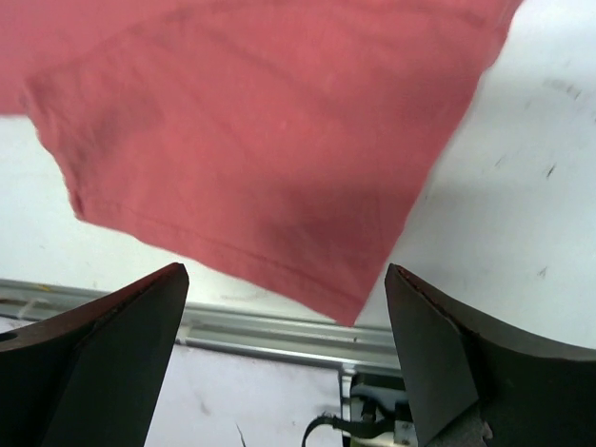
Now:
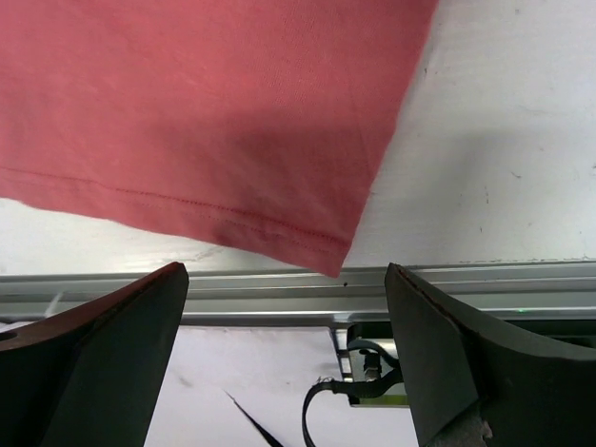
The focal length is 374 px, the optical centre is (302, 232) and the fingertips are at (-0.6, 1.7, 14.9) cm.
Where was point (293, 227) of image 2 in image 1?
[324, 284]
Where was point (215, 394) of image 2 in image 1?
[227, 425]
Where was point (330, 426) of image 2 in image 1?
out of view
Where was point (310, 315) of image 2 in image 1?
[324, 360]
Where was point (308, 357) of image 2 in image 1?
[316, 398]
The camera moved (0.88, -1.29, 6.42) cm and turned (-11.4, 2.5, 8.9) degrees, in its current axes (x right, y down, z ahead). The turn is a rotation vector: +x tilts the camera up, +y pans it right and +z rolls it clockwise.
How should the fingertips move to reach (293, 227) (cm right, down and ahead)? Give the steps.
Same point in image 1: (324, 284)
Lens distortion: small
Corrected for the turn = (324, 284) rotated by (11.4, -2.5, -8.9) degrees = (310, 207)
Shift in y = 207 - 227 = -20 px
Pixels from centre = 207 - 232 = -25 px
Depth = (focal length · move down - pixels from centre · move ahead) / shift = (374 · (-1.29) - (-25) · 6.42) / (-20) = (-482.46 - (-160.5)) / (-20) = -321.96 / (-20) = 16.1 cm
Right of the camera = (x - centre x) · depth / focal length = (293 - 302) · 16.1 / 374 = -0.4 cm
Down from the camera = (y - centre y) · depth / focal length = (227 - 232) · 16.1 / 374 = -0.2 cm
Offset = (right, down, depth) - fingertips = (-0.4, -0.2, 16.1) - (-0.6, 1.7, 14.9) = (0.2, -1.9, 1.2) cm
Between the fingers? no
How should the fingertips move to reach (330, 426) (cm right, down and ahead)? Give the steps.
Same point in image 1: out of view, so can't triangulate
Estimated depth ≈ 32.2 cm
Right of the camera ≈ 2.5 cm
Down from the camera ≈ 16.9 cm
Offset = (right, down, depth) - fingertips = (2.5, 16.9, 32.2) - (-0.6, 1.7, 14.9) = (3.1, 15.2, 17.3) cm
Between the fingers? no
